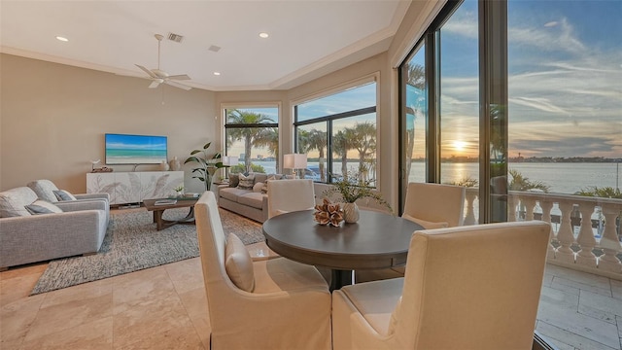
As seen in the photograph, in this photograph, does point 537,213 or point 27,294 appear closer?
point 537,213

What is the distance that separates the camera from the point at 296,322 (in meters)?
1.27

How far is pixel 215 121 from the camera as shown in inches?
277

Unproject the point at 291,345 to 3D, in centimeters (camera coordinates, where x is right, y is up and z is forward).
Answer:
(-10, -85, 128)

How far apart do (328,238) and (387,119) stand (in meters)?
3.37

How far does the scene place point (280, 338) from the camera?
127cm

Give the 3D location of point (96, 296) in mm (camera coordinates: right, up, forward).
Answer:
(-1754, -990, 2092)

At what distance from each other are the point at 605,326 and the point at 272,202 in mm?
2223

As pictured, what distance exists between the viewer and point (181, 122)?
21.5 ft

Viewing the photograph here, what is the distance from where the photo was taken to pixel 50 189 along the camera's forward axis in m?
3.75

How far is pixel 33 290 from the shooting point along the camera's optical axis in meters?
2.16

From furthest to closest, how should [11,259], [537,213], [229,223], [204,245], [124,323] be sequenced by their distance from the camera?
1. [229,223]
2. [11,259]
3. [124,323]
4. [537,213]
5. [204,245]

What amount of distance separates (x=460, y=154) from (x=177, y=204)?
12.7 feet

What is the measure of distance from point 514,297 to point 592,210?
775mm

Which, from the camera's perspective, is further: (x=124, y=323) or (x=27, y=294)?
(x=27, y=294)

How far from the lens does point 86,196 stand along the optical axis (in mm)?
4320

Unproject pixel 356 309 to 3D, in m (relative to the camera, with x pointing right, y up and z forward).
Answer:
(0.20, -0.59, 1.12)

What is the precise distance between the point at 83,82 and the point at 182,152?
2.33 meters

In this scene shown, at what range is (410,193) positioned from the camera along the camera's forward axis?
2307 mm

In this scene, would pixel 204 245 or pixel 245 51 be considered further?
pixel 245 51

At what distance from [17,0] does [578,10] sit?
18.0 feet

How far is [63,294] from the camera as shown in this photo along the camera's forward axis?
2.11 m

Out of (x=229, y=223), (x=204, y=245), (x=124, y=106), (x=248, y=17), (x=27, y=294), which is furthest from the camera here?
(x=124, y=106)
